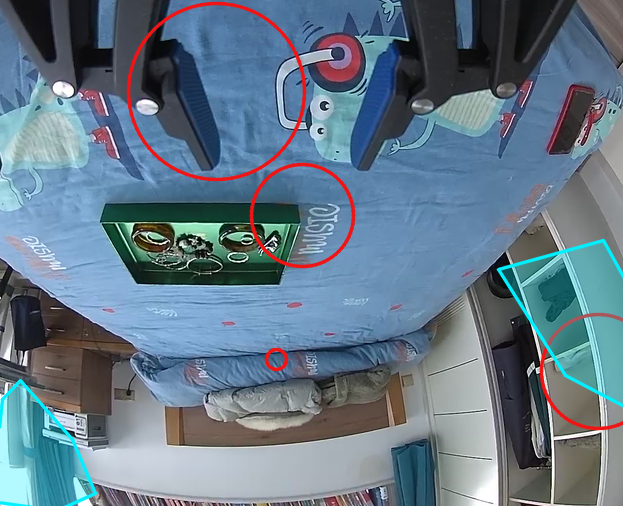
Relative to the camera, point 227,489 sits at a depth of 1.45 metres.
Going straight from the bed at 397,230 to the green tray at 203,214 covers 0.35 metres.
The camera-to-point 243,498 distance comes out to 1.44 metres.
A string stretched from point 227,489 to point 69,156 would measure 2.06 metres.
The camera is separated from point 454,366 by 1.59 metres.
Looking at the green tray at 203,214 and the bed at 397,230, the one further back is the bed.
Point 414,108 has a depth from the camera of 0.08 metres.
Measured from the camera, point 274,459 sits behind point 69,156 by 1.31 metres.
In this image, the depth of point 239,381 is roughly 1.37 metres.
